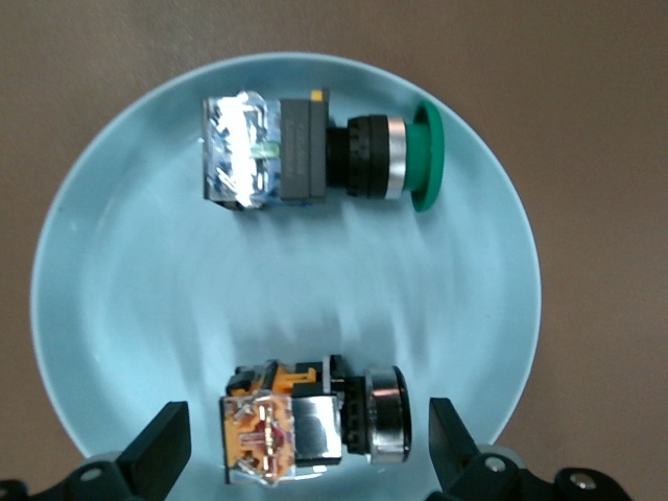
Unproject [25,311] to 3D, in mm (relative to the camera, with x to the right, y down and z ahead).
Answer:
(-124, 23, 160)

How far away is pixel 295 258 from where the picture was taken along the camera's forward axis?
16.5 cm

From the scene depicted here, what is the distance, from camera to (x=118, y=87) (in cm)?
15.4

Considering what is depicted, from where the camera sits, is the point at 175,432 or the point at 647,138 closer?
the point at 175,432

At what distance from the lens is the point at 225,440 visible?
0.141 metres

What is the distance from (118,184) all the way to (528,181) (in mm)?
165

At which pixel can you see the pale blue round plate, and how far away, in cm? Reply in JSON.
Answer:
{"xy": [115, 312], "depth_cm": 15.9}

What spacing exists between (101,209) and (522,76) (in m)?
0.175

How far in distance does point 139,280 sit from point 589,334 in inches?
7.72

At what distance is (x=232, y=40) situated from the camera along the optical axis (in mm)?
156

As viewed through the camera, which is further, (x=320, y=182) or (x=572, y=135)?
(x=572, y=135)

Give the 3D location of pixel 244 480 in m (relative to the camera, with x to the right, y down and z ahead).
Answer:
(-0.033, 0.081, 0.144)

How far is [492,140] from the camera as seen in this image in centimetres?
16.9

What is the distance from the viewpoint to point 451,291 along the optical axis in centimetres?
17.1

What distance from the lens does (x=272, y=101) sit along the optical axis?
13.1 centimetres

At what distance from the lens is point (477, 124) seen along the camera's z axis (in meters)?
0.167

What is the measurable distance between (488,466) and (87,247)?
153mm
